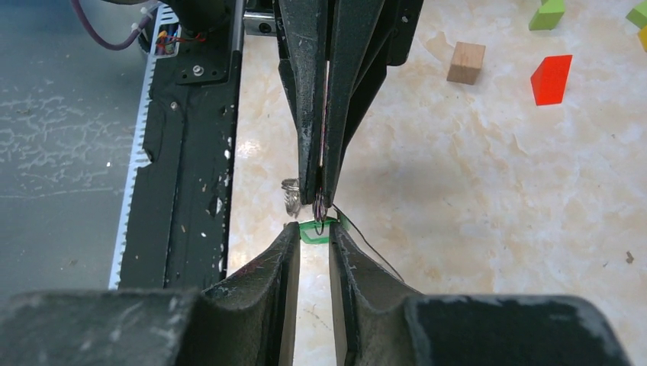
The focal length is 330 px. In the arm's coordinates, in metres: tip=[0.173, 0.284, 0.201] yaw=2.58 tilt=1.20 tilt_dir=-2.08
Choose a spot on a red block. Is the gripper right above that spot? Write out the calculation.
Red block: at (548, 78)
Spot straight below the gripper: (341, 267)
Error right in the picture: about 0.217 m
Error up in the picture: about 0.183 m
Picture right, in the arm's axes = (cos(yaw), sin(yaw)) = (cos(2.58), sin(2.58)) = (-0.846, 0.533)
Picture up, in the arm's axes = (-sin(yaw), cos(yaw)) = (-0.533, -0.846)
Move = error right * picture right + error up * picture up = 0.217 * (-0.846, 0.533) + 0.183 * (-0.533, -0.846) = (-0.281, -0.039) m
New position = tip + move = (0.173, 0.284) + (-0.281, -0.039) = (-0.108, 0.245) m
Length of the move = sqrt((-0.281)^2 + (-0.039)^2) = 0.284 m
Lined up (within 0.02 m)? 0.284 >= 0.02, so no
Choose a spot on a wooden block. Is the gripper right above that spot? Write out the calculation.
Wooden block: at (465, 66)
Spot straight below the gripper: (341, 267)
Error right in the picture: about 0.135 m
Error up in the picture: about 0.198 m
Picture right, in the arm's axes = (cos(yaw), sin(yaw)) = (cos(2.58), sin(2.58)) = (-0.846, 0.533)
Picture up, in the arm's axes = (-sin(yaw), cos(yaw)) = (-0.533, -0.846)
Move = error right * picture right + error up * picture up = 0.135 * (-0.846, 0.533) + 0.198 * (-0.533, -0.846) = (-0.220, -0.096) m
New position = tip + move = (0.173, 0.284) + (-0.220, -0.096) = (-0.047, 0.188) m
Length of the move = sqrt((-0.220)^2 + (-0.096)^2) = 0.240 m
Lined up (within 0.02 m)? 0.240 >= 0.02, so no
